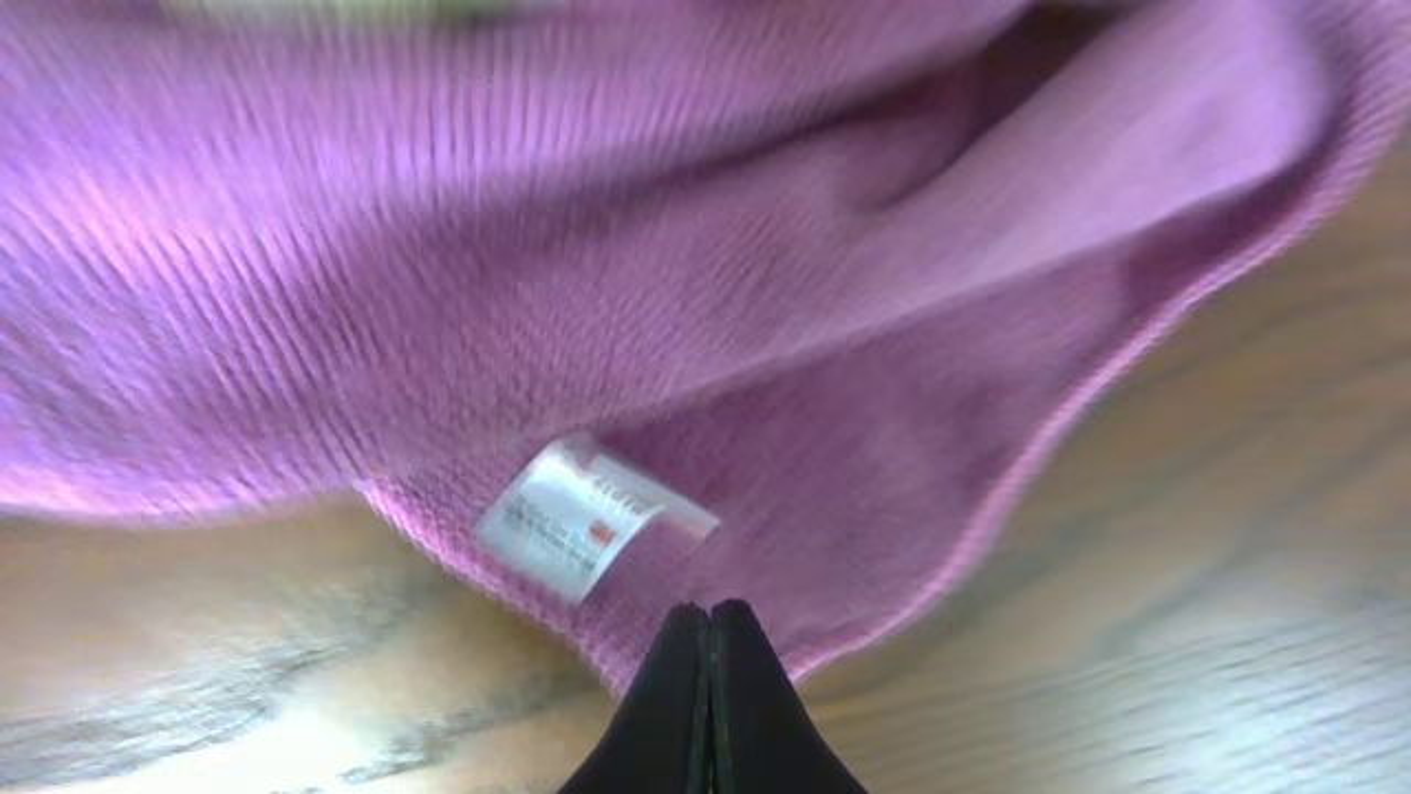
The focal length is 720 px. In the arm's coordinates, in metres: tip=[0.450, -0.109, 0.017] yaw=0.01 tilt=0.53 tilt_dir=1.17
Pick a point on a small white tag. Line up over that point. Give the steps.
Small white tag: pixel (580, 503)
Going straight down, the gripper lands at: (663, 609)
Error right in the image ~ -0.015 m
Error up in the image ~ 0.018 m
Image right, in the arm's axes = (cos(yaw), sin(yaw)) = (cos(0.01), sin(0.01)) = (1.000, 0.010)
Image up, in the arm's axes = (-sin(yaw), cos(yaw)) = (-0.010, 1.000)
Move = error right * image right + error up * image up = -0.015 * (1.000, 0.010) + 0.018 * (-0.010, 1.000) = (-0.015, 0.018) m
Goal = tip + move = (0.450, -0.109) + (-0.015, 0.018) = (0.435, -0.091) m
Length of the move = sqrt((-0.015)**2 + 0.018**2) = 0.023 m
Lined up before moving (within 0.02 m)? 0.023 >= 0.02, so no
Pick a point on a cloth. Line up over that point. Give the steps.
Cloth: pixel (790, 241)
Going straight down, the gripper lands at: (663, 609)
Error right in the image ~ 0.016 m
Error up in the image ~ 0.060 m
Image right, in the arm's axes = (cos(yaw), sin(yaw)) = (cos(0.01), sin(0.01)) = (1.000, 0.010)
Image up, in the arm's axes = (-sin(yaw), cos(yaw)) = (-0.010, 1.000)
Move = error right * image right + error up * image up = 0.016 * (1.000, 0.010) + 0.060 * (-0.010, 1.000) = (0.015, 0.060) m
Goal = tip + move = (0.450, -0.109) + (0.015, 0.060) = (0.465, -0.049) m
Length of the move = sqrt(0.015**2 + 0.060**2) = 0.062 m
Lined up before moving (within 0.02 m)? 0.062 >= 0.02, so no
